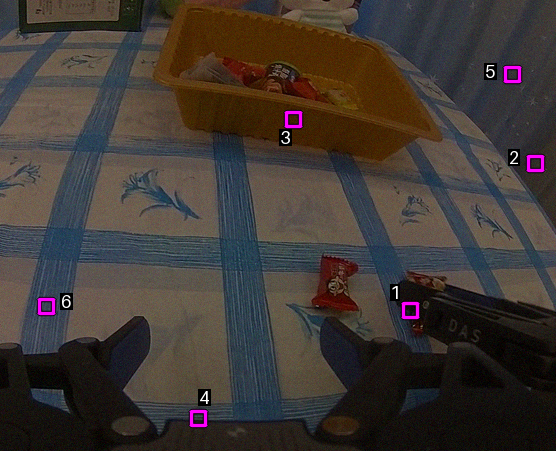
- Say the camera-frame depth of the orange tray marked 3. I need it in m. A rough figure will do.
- Approx. 0.31 m
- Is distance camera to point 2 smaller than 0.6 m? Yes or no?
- No
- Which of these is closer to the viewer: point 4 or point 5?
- Point 4
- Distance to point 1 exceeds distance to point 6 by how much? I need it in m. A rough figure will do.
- Approx. 0.06 m
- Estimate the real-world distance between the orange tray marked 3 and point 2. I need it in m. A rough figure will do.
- Approx. 1.17 m
